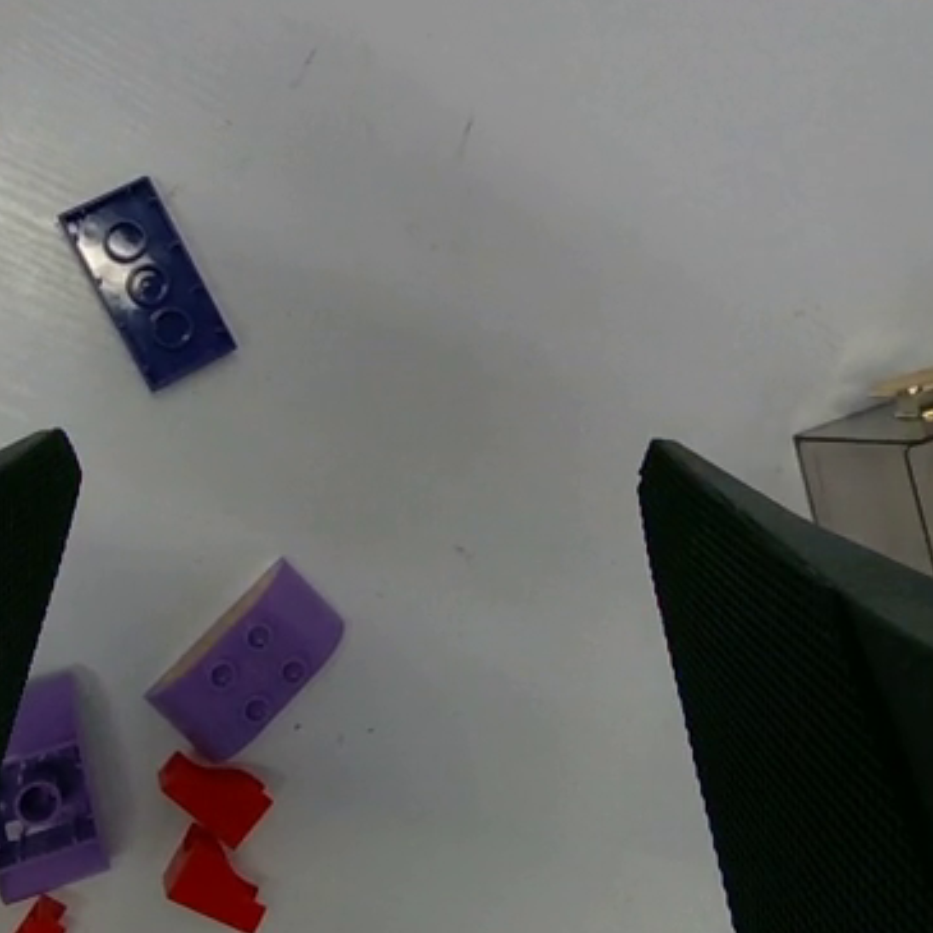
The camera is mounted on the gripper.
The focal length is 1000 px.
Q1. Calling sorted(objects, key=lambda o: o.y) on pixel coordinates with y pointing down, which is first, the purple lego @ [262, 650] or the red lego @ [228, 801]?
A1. the purple lego

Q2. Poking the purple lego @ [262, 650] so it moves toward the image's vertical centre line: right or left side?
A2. left

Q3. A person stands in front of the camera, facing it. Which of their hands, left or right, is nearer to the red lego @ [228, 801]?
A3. right

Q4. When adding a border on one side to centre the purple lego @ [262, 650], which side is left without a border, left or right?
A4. right

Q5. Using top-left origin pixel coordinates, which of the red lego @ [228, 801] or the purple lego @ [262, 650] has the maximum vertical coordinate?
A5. the red lego

